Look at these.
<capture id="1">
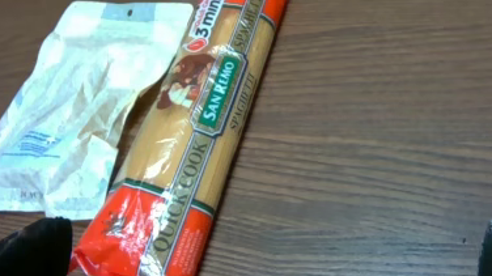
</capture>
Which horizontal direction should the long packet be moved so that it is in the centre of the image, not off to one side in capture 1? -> right
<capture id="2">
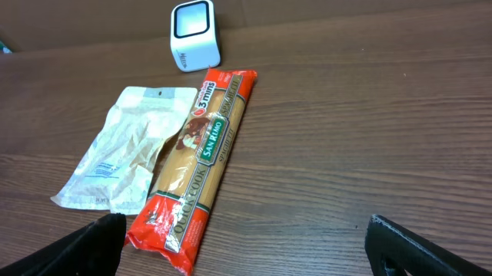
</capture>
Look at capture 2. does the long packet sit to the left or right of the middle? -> left
